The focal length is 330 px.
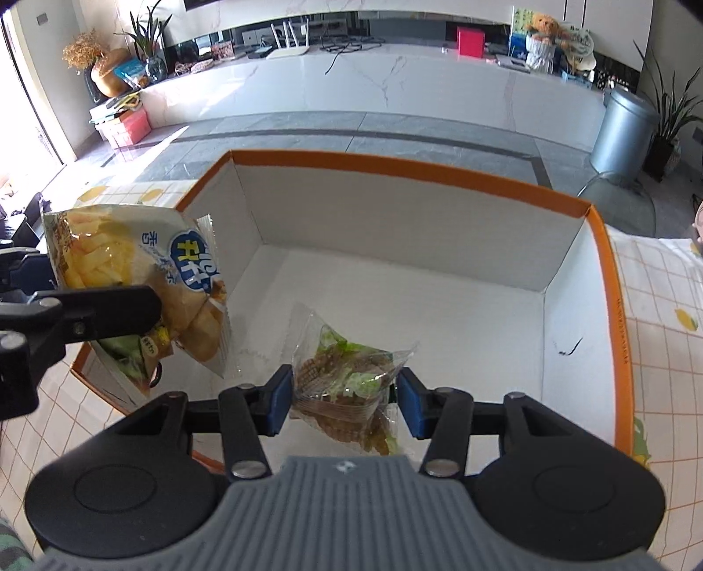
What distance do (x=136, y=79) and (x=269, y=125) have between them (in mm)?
1054

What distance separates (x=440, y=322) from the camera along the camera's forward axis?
276 millimetres

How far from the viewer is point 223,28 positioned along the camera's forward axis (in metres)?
1.29

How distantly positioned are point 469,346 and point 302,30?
170.4cm

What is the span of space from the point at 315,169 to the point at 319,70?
137.1 cm

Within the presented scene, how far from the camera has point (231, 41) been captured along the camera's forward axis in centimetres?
137.6

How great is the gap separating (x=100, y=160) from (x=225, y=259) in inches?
85.72

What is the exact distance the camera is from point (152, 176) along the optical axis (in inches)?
51.17

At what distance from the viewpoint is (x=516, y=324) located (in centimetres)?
26.6

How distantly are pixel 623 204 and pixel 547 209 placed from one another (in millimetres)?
1243

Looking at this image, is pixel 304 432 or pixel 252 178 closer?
pixel 304 432

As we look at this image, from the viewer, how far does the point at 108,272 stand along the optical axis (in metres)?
0.11

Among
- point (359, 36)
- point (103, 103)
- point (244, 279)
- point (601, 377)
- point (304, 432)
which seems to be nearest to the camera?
point (601, 377)

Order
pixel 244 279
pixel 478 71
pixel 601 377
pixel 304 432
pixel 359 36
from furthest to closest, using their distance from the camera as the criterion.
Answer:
pixel 359 36, pixel 478 71, pixel 244 279, pixel 304 432, pixel 601 377

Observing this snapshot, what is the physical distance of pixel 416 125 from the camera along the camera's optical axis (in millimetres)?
1290

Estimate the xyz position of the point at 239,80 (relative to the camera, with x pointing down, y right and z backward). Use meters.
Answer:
(-1.089, -0.557, -1.338)

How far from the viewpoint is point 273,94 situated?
1.39 m

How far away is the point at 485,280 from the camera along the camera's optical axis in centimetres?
28.7

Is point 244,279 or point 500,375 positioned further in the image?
point 244,279

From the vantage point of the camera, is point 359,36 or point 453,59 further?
point 359,36

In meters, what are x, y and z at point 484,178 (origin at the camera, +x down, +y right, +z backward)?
(-0.082, 0.095, -0.207)

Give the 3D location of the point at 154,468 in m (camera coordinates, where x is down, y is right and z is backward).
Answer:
(0.036, -0.040, -0.052)

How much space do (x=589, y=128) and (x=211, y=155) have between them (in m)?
1.75
